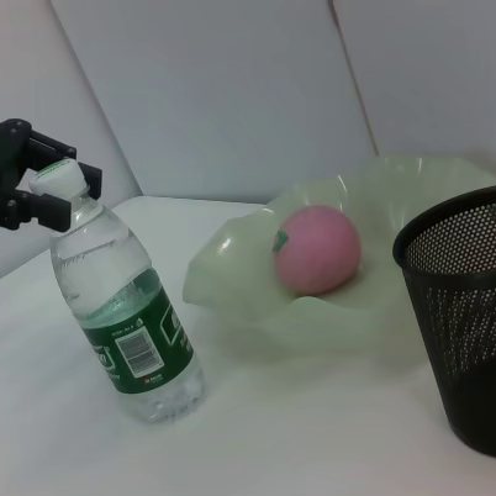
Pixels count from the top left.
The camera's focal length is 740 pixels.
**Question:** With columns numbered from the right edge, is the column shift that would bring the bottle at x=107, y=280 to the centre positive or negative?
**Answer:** negative

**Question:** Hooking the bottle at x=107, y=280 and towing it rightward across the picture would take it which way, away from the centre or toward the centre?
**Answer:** toward the centre

